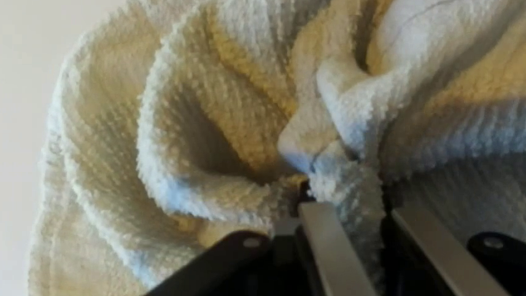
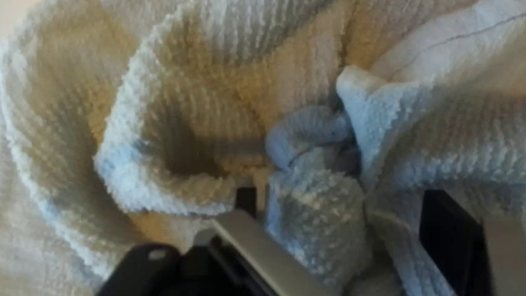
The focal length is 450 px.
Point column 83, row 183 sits 15.5 cm from the camera.
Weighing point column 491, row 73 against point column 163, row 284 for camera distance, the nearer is point column 163, row 284.
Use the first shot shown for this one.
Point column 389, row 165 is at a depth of 13.2 cm.
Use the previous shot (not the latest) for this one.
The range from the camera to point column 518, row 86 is 12.1 cm.
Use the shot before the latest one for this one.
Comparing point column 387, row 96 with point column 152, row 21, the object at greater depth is point column 152, row 21.
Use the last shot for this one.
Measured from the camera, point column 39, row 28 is 15.8 cm away.
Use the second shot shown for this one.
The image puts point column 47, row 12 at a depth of 15.9 cm.
